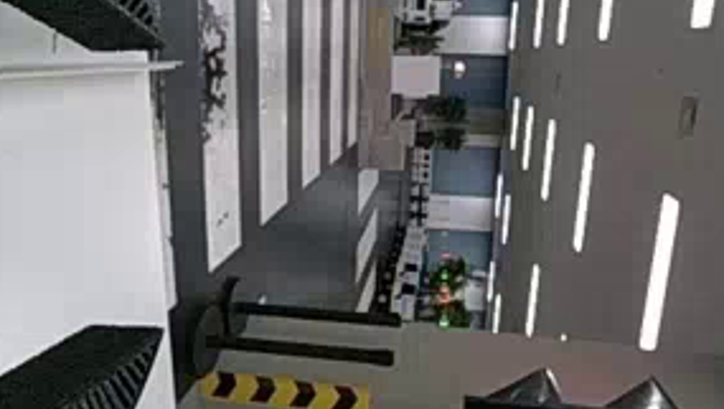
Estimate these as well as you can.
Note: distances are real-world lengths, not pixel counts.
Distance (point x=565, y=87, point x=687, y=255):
441.0 cm
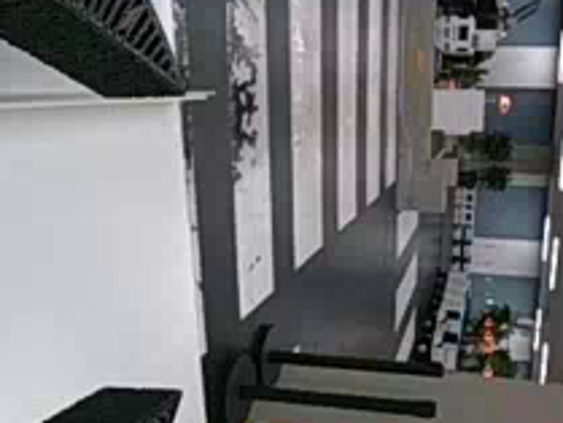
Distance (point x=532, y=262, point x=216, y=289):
1158.0 cm
